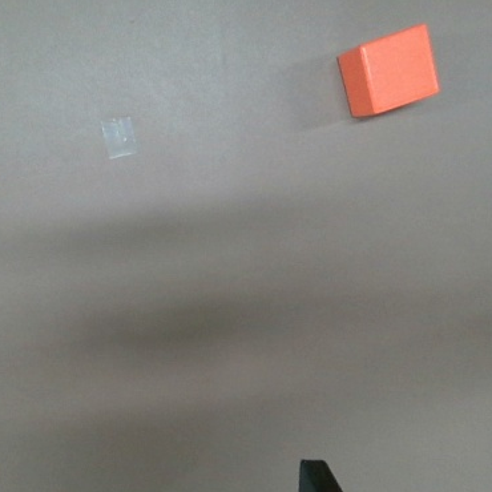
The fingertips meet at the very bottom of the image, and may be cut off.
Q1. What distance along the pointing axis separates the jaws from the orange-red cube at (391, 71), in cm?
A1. 22.0 cm.

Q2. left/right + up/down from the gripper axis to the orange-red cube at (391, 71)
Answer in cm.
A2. Right by 16.1 cm / up by 19.1 cm.

